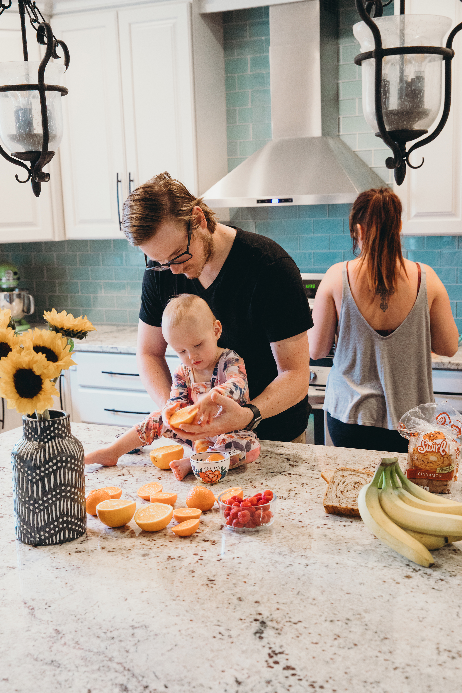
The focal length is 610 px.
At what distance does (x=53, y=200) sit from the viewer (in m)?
3.60

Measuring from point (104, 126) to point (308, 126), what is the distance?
3.77 feet

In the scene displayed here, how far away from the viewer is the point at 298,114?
3199 mm

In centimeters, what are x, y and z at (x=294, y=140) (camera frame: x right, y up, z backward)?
(33, 109, -322)

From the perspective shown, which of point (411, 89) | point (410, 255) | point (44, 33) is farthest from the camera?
point (410, 255)

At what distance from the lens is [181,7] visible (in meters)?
3.16

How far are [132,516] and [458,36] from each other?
2.59 m

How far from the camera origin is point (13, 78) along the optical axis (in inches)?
50.1

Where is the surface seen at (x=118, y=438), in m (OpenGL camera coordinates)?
(-0.30, -0.25, -1.64)

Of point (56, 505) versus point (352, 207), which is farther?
point (352, 207)

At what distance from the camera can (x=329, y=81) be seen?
3283 millimetres

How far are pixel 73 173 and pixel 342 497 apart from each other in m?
2.85

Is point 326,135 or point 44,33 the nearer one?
point 44,33

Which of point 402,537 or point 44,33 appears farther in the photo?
point 44,33

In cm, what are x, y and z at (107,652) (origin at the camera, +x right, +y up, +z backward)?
(-18, -45, -90)

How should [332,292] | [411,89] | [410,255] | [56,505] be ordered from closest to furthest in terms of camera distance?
[411,89], [56,505], [332,292], [410,255]

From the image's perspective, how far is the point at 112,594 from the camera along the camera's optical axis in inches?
41.1

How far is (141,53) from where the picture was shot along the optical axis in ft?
10.7

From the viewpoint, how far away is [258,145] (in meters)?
3.60

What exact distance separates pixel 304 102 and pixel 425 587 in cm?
272

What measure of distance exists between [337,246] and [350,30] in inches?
44.9

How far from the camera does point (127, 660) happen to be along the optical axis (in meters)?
0.89

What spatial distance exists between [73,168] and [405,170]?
287cm
